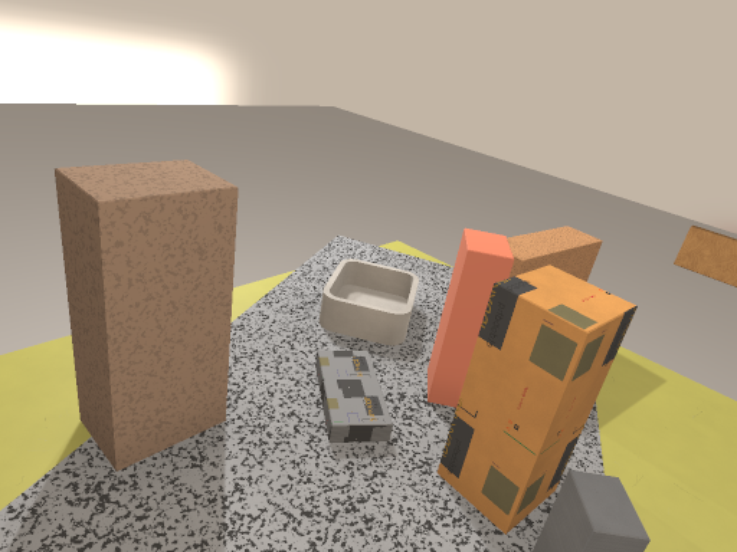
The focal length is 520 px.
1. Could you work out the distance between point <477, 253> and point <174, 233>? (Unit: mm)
241
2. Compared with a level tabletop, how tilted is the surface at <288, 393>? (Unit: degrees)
0
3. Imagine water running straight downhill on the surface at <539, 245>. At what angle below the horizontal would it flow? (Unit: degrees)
0
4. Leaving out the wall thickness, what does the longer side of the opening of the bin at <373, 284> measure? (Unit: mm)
106
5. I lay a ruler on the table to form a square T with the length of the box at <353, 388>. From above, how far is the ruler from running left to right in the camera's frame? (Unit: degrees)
16
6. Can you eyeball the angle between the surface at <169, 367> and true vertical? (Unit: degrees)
0
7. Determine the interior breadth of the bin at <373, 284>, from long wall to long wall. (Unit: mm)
90
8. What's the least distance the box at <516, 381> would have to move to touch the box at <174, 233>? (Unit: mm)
183
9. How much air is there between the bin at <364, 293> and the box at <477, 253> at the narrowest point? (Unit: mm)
50
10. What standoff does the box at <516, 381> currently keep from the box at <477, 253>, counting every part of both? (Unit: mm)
40
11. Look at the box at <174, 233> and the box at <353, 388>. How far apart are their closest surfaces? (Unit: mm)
85
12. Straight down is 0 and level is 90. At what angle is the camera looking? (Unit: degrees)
64
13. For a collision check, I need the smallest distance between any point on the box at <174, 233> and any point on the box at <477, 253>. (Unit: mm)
191
